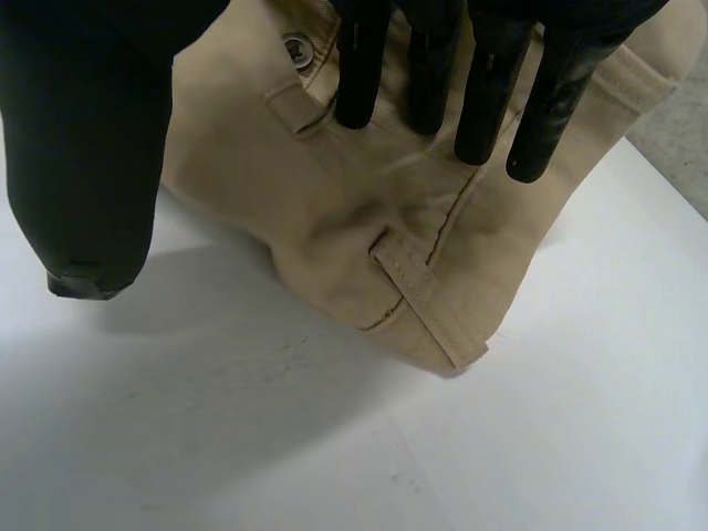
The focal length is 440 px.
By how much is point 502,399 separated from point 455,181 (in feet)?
0.273

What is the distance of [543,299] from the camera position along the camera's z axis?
215mm

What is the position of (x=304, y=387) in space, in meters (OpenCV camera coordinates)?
(-0.013, 0.037, 0.127)

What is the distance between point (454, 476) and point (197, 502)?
7.6 centimetres

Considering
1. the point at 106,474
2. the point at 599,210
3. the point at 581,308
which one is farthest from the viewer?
the point at 599,210

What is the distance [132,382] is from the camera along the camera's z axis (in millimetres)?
106

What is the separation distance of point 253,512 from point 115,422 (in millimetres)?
38

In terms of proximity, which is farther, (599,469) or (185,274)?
(599,469)

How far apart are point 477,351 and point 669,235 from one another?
328 mm

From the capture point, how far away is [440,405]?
14.7 centimetres

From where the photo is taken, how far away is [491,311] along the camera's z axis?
0.554 ft

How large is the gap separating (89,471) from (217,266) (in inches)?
2.51

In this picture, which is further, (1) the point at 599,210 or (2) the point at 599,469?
(1) the point at 599,210

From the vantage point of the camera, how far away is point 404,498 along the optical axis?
0.400 feet

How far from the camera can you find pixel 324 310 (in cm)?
13.8

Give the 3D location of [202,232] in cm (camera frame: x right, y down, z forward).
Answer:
(-4.7, -0.9, 13.8)

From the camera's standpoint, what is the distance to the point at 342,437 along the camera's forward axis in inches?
4.86

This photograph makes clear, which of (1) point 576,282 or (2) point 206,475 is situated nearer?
(2) point 206,475

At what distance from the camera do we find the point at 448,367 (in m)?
0.158

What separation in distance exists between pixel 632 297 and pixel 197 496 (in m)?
0.269

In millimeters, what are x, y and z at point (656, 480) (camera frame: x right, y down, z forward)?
(125, 90, 177)

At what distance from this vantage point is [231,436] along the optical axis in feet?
0.359

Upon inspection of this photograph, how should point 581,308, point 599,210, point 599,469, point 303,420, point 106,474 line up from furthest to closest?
1. point 599,210
2. point 581,308
3. point 599,469
4. point 303,420
5. point 106,474
